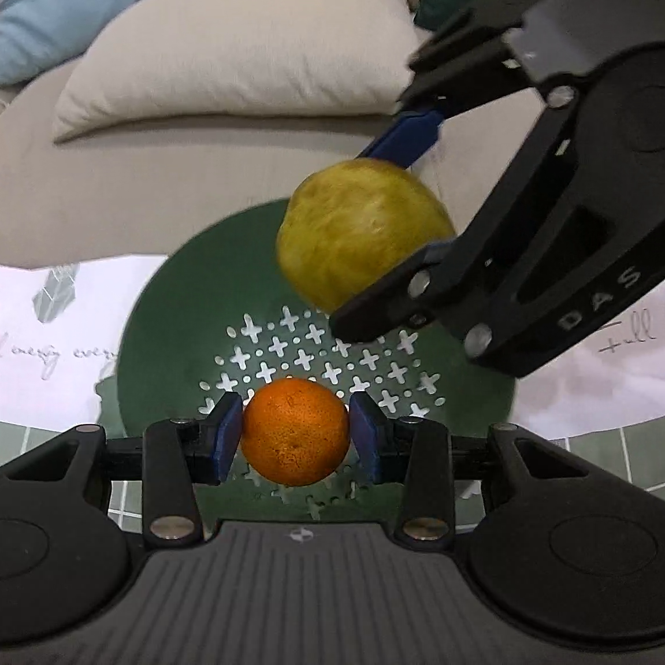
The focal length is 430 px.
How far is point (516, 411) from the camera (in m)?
0.25
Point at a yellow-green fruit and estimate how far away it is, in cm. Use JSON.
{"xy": [357, 217], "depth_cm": 14.0}
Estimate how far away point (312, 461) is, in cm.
14.5
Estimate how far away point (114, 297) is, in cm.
32.4
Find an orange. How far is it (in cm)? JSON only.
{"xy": [296, 423], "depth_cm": 14.6}
